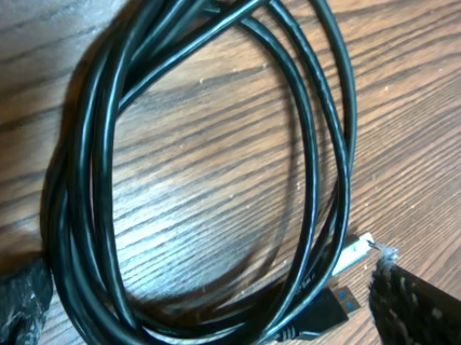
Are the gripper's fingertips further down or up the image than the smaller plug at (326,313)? Up.
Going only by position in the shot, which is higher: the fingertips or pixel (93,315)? The fingertips.
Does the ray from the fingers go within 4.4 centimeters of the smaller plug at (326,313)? no
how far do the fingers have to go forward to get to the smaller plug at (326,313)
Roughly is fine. About 3 centimeters.
